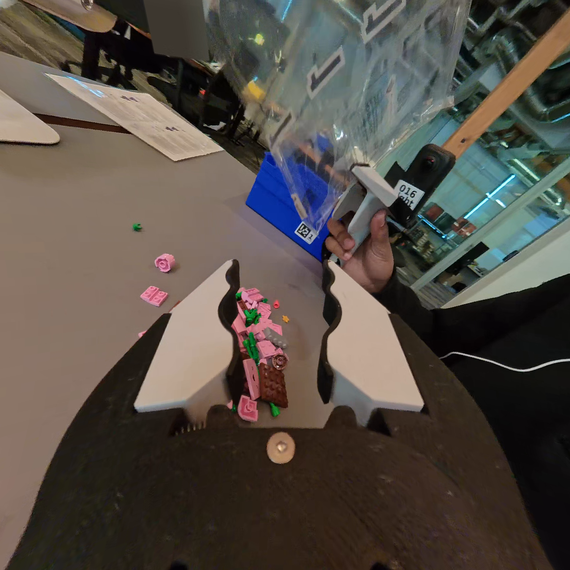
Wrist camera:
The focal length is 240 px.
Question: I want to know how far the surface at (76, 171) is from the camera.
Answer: about 26.7 centimeters

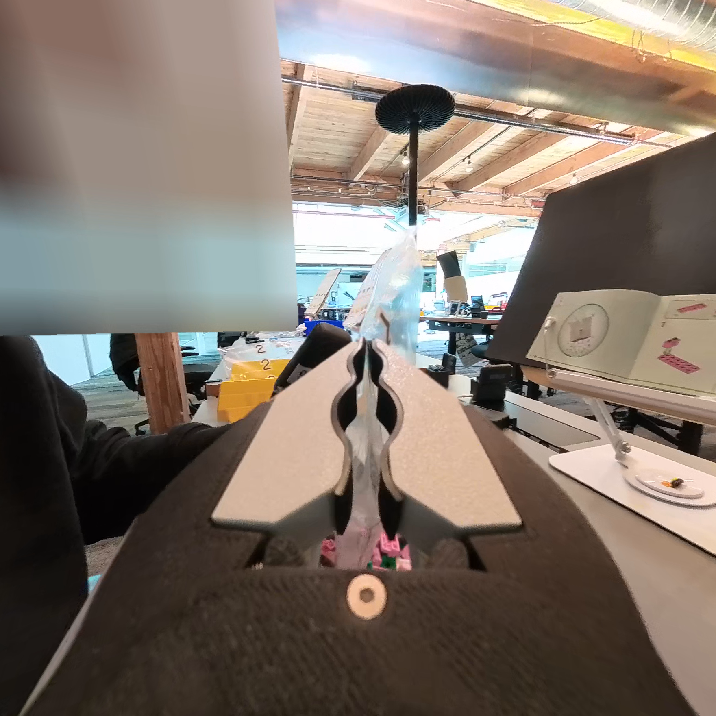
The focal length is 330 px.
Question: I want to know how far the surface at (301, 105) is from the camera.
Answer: about 387.8 centimeters

